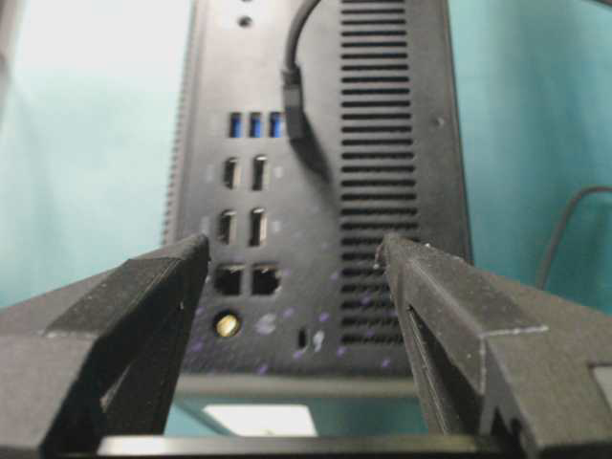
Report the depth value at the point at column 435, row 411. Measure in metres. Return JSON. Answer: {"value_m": 0.12}
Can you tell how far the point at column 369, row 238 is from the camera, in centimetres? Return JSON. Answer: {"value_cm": 24}
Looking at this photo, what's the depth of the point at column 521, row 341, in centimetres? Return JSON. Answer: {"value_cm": 9}
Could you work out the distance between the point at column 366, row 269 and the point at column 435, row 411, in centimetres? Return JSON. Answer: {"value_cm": 11}
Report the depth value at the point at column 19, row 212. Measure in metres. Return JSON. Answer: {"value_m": 0.47}
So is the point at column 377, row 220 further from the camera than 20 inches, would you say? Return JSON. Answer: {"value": false}
